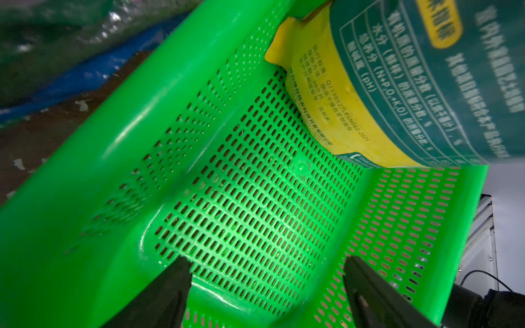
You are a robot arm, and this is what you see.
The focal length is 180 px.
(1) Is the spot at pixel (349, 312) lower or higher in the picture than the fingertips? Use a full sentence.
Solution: The spot at pixel (349, 312) is lower in the picture.
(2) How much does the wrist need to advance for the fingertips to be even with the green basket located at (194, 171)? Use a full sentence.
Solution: Only counting the approach direction, the green basket is forward of the fingertip plane by 3.1 inches.
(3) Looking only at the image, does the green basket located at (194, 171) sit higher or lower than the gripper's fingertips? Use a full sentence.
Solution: In the image, the green basket located at (194, 171) appears higher than the gripper's fingertips.
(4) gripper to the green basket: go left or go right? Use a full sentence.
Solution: The side of the gripper that the green basket is on is the left.
